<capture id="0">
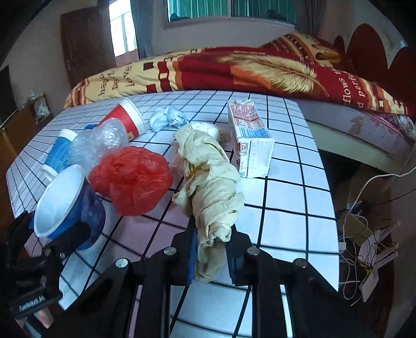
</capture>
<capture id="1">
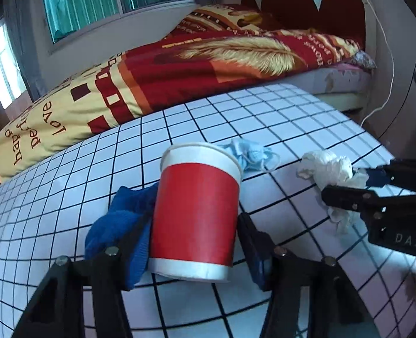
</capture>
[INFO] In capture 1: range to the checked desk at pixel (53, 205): 187 mm
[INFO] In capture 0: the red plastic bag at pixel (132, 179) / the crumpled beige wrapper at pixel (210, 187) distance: 72 mm
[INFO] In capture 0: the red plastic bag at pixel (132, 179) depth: 129 mm
